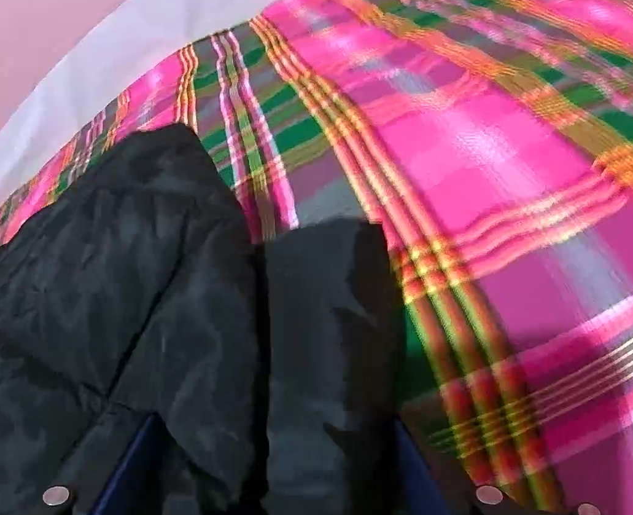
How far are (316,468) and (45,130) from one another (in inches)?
33.28

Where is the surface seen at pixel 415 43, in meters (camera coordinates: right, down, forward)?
(0.096, -0.202, 0.305)

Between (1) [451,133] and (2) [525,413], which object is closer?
(2) [525,413]

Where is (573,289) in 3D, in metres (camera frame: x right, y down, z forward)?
(0.099, 0.007, 0.121)

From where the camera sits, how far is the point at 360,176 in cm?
20.7

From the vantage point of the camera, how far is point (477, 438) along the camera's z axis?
106 millimetres

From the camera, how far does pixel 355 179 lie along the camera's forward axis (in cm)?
20.7

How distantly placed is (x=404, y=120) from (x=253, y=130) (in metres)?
0.14

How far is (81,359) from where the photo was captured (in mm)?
133

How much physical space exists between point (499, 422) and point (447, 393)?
0.02 meters

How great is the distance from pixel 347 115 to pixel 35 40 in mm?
673

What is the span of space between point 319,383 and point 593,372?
0.10 m

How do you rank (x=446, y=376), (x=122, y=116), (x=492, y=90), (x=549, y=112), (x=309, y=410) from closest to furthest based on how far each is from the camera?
(x=309, y=410)
(x=446, y=376)
(x=549, y=112)
(x=492, y=90)
(x=122, y=116)

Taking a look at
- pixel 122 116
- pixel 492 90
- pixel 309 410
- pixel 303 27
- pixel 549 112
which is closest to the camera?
pixel 309 410

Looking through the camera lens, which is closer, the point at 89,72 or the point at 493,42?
the point at 493,42

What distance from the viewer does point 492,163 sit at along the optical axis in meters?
0.18

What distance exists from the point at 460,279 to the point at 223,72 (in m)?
0.43

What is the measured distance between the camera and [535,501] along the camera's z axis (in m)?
0.09

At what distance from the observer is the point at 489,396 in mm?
113

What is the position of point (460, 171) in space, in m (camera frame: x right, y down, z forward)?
(0.073, -0.046, 0.181)

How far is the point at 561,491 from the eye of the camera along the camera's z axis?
0.08 metres

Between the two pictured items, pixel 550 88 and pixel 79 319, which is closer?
pixel 79 319

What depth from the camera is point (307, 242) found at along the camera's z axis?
0.14m
